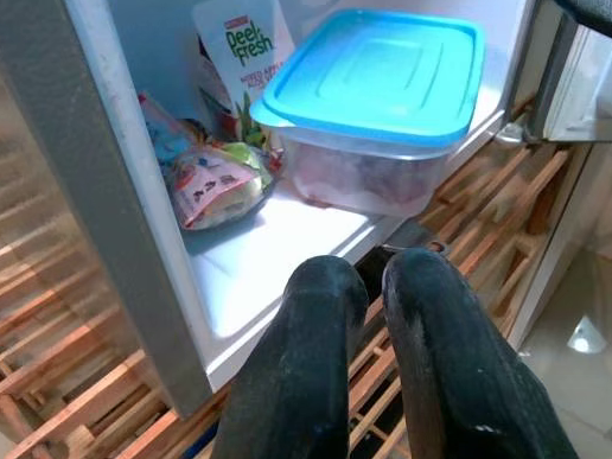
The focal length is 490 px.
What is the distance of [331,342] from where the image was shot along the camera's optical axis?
0.070m

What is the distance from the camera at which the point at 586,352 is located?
0.938 metres

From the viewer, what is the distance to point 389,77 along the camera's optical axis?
1.073ft

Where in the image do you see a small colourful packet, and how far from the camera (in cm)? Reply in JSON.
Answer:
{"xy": [215, 180], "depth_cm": 30.7}

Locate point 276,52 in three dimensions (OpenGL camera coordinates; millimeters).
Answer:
(-22, 135, -370)

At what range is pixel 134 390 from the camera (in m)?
0.289

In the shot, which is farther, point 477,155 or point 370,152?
point 477,155

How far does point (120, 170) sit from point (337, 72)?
0.687ft

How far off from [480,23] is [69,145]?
38.6 cm

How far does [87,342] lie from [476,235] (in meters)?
0.294

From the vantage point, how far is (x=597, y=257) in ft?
3.689

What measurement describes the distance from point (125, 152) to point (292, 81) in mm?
185

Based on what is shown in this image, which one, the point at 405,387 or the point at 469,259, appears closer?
the point at 405,387

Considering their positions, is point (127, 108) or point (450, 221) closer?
point (127, 108)

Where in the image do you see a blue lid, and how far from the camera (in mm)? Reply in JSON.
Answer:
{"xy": [378, 72], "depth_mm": 333}

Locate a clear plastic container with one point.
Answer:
(361,173)

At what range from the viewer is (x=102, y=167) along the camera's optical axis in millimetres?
157

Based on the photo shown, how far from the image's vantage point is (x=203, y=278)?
298mm

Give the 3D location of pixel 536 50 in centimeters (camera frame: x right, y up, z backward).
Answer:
(20.1, 15.6, -40.9)

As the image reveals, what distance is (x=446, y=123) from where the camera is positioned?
0.281 metres
